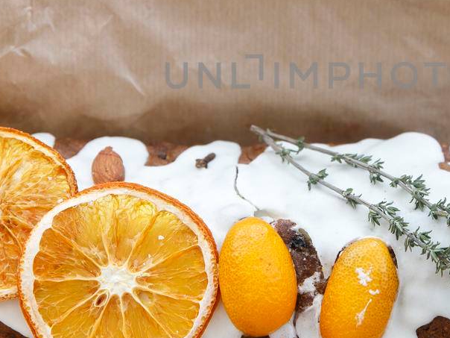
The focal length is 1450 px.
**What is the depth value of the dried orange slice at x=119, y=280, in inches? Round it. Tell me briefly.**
The dried orange slice at x=119, y=280 is at a depth of 19 in.

